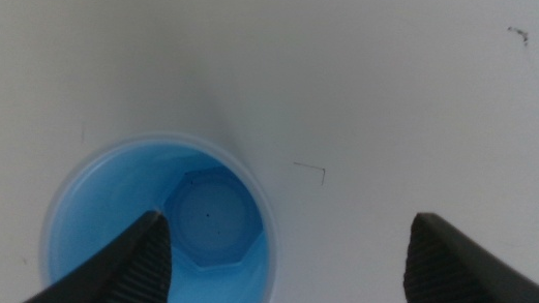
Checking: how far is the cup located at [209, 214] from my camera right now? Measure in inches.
8.3 inches
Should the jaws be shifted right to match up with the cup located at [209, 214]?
No
